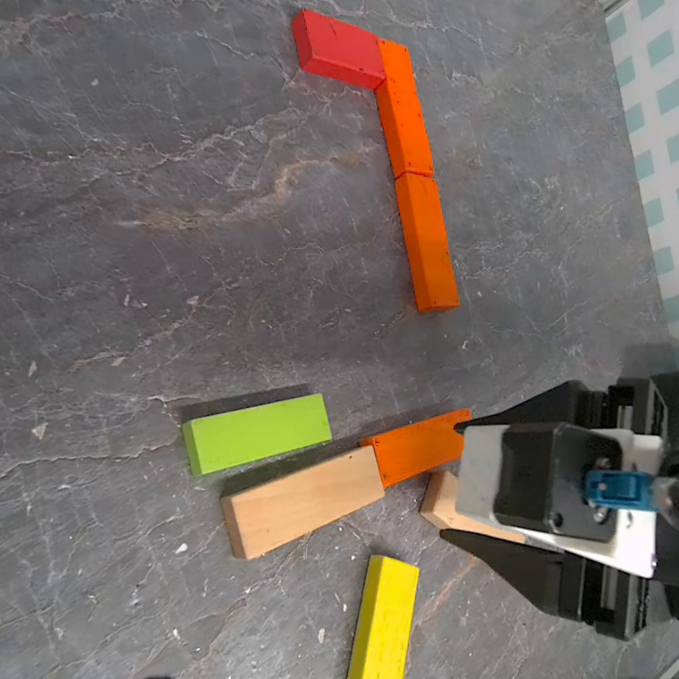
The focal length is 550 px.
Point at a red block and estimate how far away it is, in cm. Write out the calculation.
Location: (337, 50)
Endpoints: (294, 37), (383, 62)
Apparent size = √((383 - 294)² + (62 - 37)²) = 92 px
Physical size ≈ 6.2 cm
Depth = focal length × physical size / apparent size = 550 × 6.2 / 92 = 37.1 cm
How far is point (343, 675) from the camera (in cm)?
29.5
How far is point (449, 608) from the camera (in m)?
0.353
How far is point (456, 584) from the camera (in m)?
0.360
